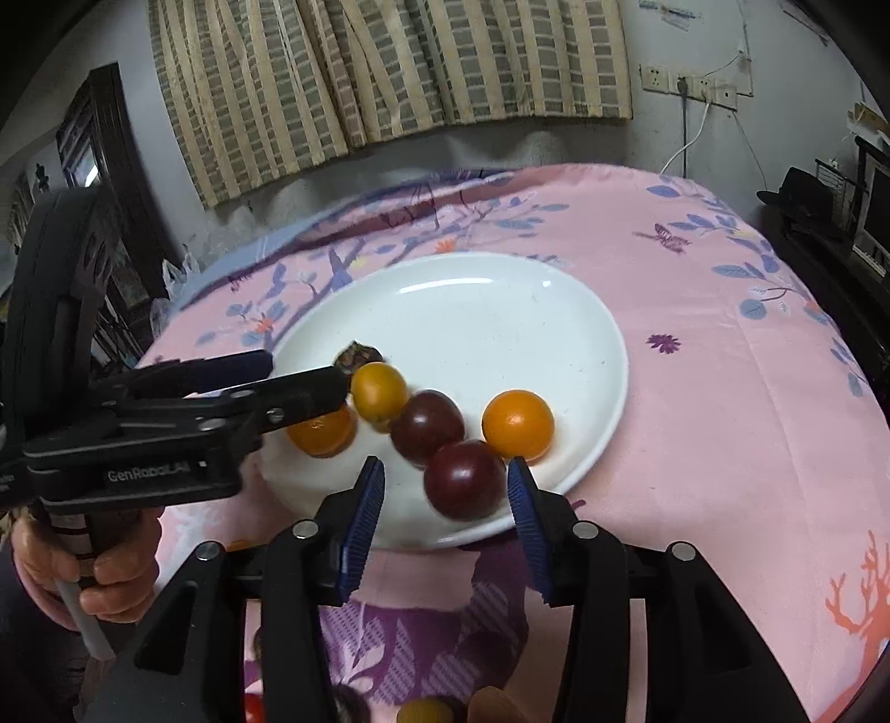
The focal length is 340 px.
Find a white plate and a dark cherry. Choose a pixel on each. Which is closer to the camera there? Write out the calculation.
White plate: at (471, 327), depth ~ 26.9 cm
Dark cherry: at (428, 422), depth ~ 17.0 cm
Depths: 17.0 < 26.9
Answer: dark cherry
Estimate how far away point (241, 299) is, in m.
0.422
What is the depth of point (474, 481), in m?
0.144
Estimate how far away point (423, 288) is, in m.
0.307
